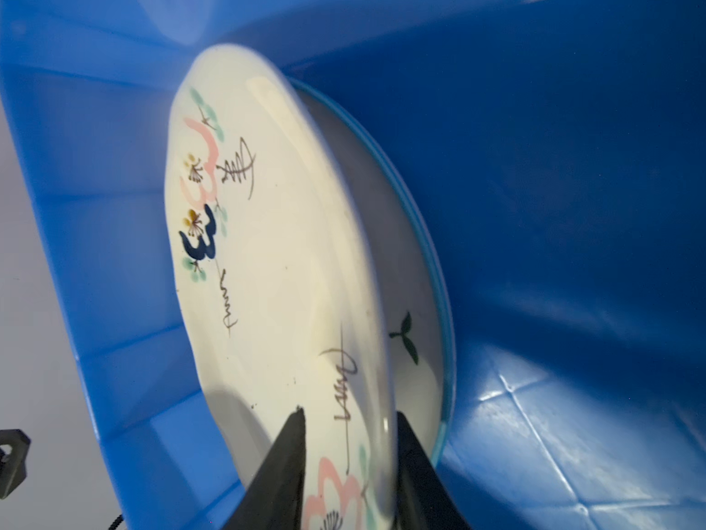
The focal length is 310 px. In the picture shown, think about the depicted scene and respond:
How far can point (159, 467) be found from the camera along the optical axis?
20.0cm

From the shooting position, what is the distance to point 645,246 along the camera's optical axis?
76 millimetres

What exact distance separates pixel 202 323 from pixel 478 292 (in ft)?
0.571

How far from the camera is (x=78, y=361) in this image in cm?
19.5

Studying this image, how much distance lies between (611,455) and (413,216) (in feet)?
0.280

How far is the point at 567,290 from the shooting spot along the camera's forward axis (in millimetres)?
89

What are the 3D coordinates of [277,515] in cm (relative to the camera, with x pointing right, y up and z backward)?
(-1.5, -4.7, -6.3)

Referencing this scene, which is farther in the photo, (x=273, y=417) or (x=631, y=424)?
(x=273, y=417)

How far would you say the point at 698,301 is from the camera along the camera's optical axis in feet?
0.237

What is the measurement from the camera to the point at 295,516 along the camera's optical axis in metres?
0.075

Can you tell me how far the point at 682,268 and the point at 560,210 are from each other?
0.089 ft

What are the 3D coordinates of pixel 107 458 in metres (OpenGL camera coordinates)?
(-0.165, -0.121, -0.206)

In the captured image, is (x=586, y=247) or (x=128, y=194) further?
(x=128, y=194)

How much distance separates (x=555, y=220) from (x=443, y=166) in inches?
1.44

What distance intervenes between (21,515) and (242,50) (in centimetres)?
87.0

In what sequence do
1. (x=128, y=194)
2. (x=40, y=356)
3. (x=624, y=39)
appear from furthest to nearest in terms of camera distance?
(x=40, y=356) > (x=128, y=194) > (x=624, y=39)

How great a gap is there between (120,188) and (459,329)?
210 millimetres

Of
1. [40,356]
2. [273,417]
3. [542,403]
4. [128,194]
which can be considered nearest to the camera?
[542,403]

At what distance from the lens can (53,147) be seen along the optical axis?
0.162 meters

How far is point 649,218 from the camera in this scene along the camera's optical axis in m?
0.074

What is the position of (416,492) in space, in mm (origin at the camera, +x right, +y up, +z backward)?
(13, -42, -63)

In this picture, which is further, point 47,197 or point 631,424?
point 47,197

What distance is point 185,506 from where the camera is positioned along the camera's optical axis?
17.9 cm
